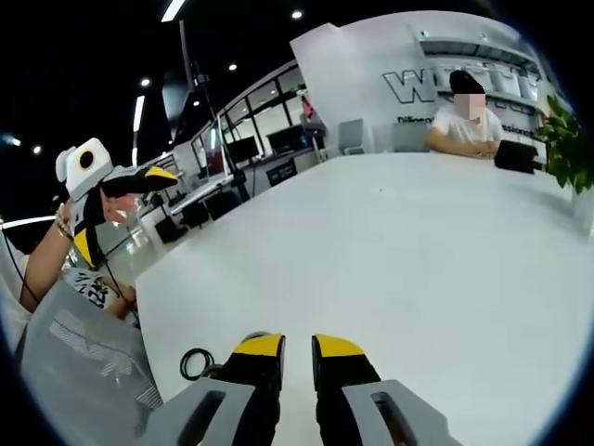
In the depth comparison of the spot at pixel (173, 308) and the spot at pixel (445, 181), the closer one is the spot at pixel (173, 308).
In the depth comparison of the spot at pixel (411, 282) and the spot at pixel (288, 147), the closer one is the spot at pixel (411, 282).
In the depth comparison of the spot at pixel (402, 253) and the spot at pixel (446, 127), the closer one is the spot at pixel (402, 253).
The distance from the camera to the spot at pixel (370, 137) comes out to 2051 mm.
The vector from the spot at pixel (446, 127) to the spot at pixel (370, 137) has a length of 1553 mm.
